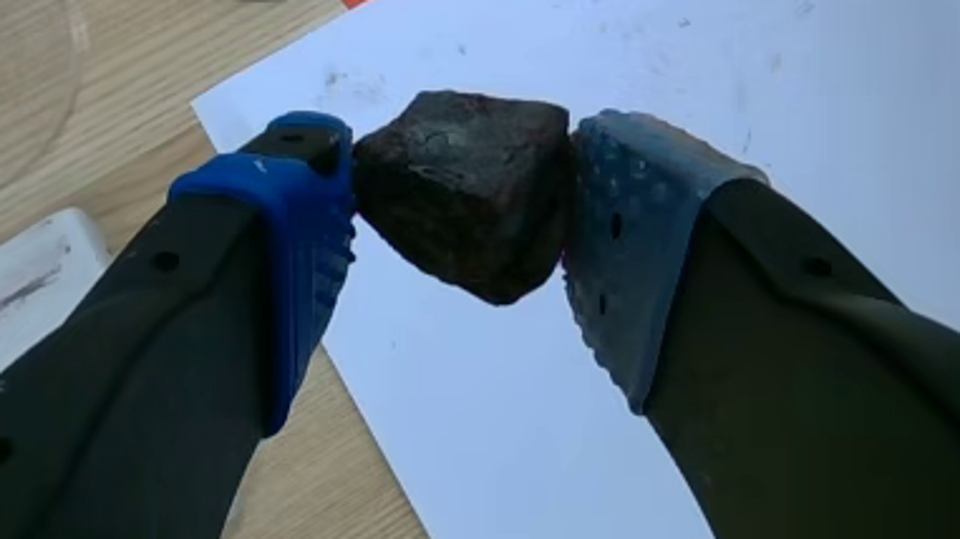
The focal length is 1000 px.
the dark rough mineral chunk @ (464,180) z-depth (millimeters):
134
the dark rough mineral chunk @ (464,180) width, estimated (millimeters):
31
